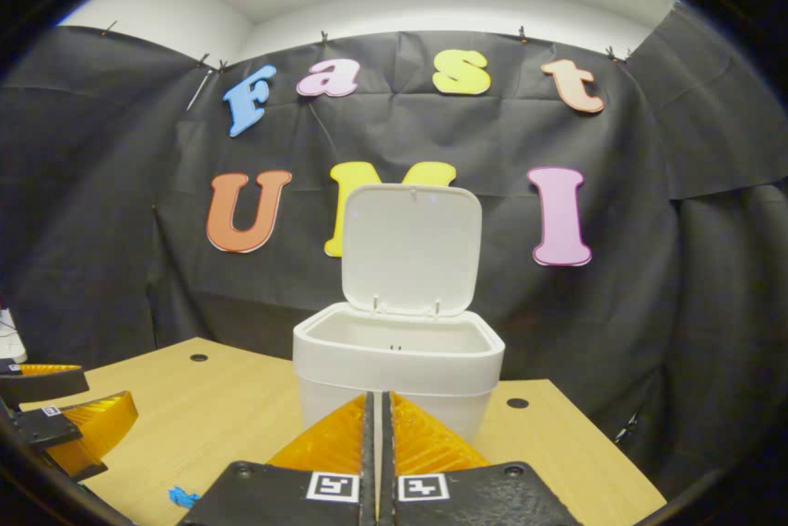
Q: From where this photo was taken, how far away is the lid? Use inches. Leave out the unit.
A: 15.8
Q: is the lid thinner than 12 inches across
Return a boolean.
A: True
